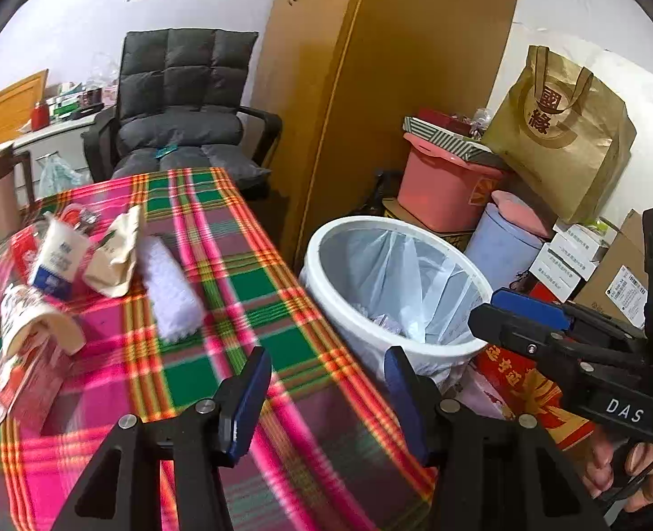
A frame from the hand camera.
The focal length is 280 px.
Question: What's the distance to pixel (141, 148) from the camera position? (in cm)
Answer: 62.3 centimeters.

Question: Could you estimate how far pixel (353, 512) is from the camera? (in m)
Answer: 0.111 meters.

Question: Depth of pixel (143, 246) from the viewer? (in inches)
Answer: 8.2 inches.

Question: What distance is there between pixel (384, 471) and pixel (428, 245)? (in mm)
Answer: 328 millimeters.

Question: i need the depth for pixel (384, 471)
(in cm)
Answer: 13.5 centimeters.

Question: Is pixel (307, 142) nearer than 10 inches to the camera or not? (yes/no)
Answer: No.

